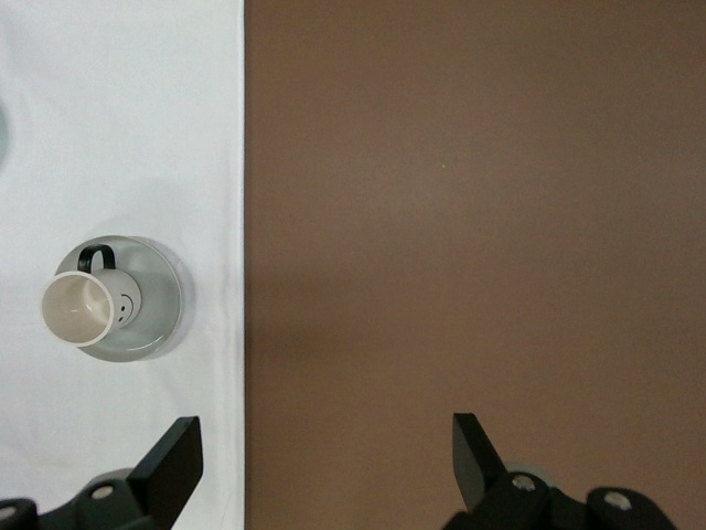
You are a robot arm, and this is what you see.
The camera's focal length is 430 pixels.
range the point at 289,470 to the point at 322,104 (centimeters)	54.4
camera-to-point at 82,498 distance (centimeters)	10.2
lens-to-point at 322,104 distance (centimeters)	59.7
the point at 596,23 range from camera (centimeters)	58.9
